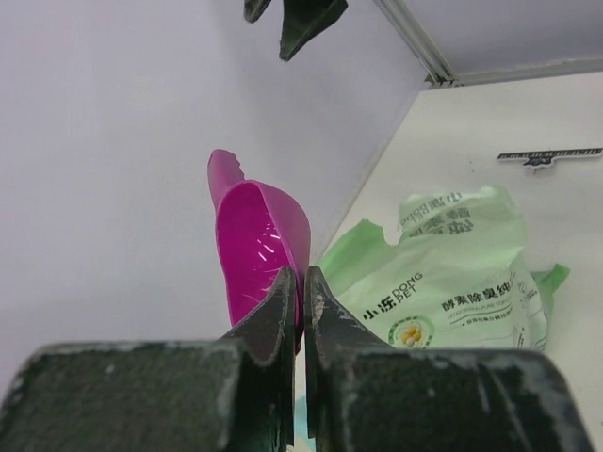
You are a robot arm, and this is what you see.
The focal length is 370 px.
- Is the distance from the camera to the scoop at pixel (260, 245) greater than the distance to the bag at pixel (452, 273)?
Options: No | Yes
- No
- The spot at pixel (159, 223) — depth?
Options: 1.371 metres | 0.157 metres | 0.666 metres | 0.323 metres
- 0.666 metres
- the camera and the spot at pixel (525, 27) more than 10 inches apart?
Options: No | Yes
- Yes
